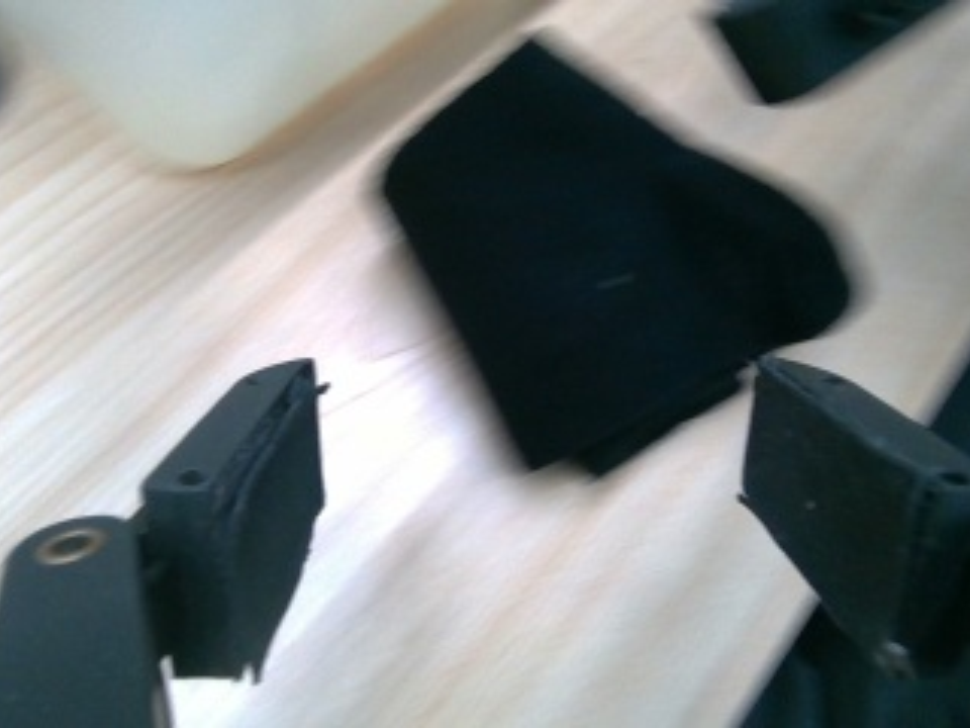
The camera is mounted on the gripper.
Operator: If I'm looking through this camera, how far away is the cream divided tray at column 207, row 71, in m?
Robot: 0.165 m
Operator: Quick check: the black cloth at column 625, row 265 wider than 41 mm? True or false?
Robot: true
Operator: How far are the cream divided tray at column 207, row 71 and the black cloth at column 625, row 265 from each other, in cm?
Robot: 12.1 cm
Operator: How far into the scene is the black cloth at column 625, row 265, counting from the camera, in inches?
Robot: 7.2 in
